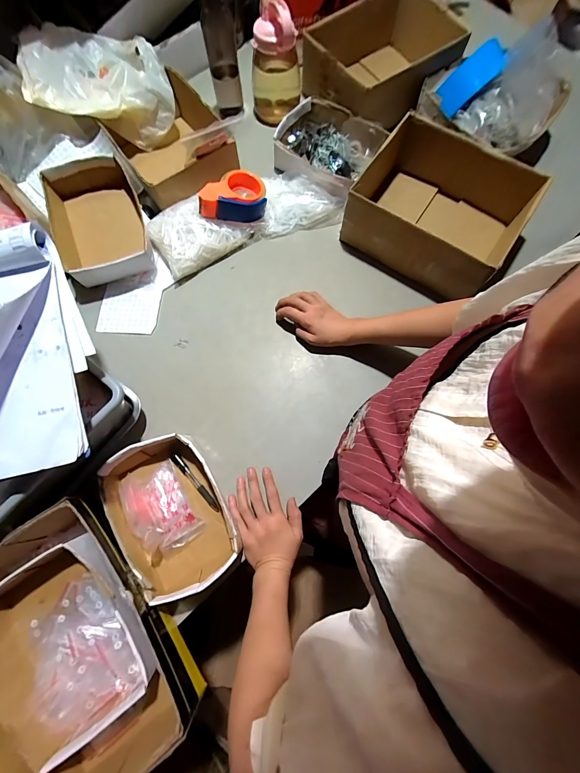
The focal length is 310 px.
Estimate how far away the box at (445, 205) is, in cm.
65.5
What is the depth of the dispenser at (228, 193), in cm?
66.1
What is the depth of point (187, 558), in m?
0.484
